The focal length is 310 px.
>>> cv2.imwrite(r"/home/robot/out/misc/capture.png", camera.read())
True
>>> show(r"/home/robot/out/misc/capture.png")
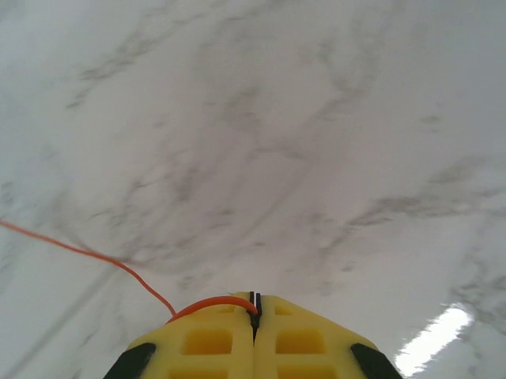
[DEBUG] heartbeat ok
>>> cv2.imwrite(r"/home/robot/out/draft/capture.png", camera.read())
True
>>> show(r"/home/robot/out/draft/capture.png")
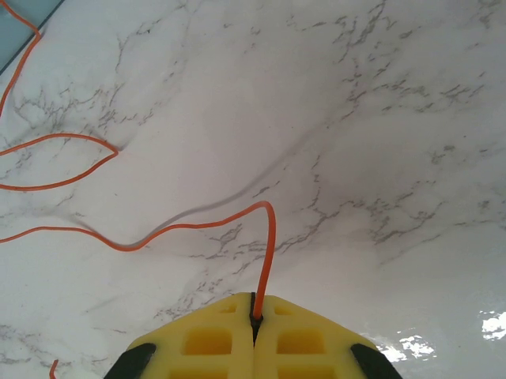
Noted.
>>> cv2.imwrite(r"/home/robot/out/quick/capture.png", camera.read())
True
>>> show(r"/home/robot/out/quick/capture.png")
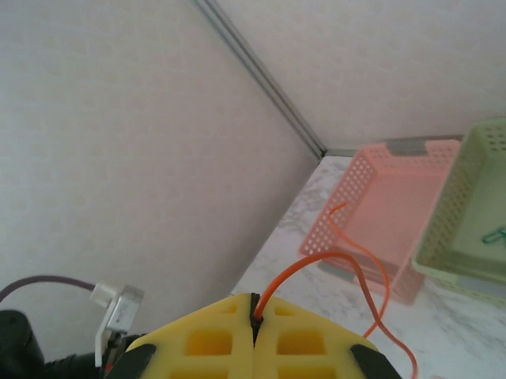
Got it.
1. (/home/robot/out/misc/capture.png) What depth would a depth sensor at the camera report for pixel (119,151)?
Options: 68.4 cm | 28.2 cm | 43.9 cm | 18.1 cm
18.1 cm
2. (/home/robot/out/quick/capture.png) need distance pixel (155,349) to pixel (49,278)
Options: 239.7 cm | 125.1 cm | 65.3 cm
65.3 cm
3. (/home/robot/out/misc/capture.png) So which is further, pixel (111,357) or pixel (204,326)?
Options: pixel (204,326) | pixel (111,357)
pixel (111,357)
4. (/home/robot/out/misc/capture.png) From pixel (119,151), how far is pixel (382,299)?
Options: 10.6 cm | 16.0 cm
16.0 cm
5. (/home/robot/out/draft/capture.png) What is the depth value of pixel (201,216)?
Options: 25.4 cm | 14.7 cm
14.7 cm
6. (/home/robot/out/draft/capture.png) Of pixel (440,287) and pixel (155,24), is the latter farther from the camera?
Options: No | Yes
Yes
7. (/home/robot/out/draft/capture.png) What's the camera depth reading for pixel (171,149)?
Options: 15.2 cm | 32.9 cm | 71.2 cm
15.2 cm
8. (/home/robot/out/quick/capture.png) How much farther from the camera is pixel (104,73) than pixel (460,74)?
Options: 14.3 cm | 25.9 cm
14.3 cm
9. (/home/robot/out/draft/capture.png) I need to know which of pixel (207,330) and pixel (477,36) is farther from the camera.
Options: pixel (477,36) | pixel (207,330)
pixel (477,36)
